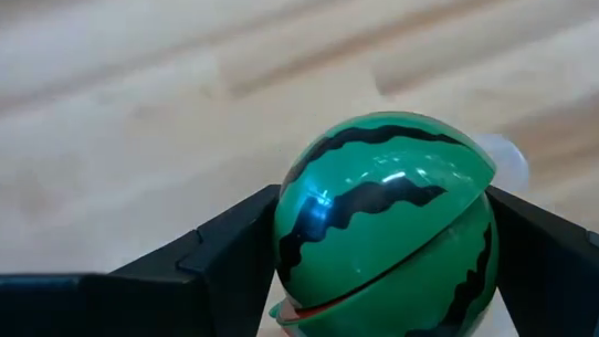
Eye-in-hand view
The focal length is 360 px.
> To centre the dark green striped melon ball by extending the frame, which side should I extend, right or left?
right
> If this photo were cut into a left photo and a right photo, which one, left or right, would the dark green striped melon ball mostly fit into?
right
